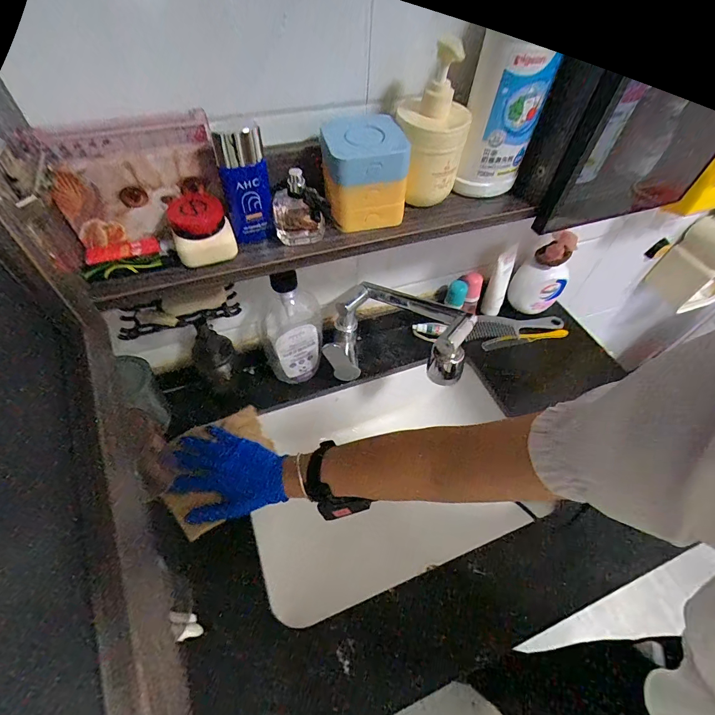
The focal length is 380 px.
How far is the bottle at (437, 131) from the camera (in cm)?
41.2
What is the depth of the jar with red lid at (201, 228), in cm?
36.4
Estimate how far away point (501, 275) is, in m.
0.70
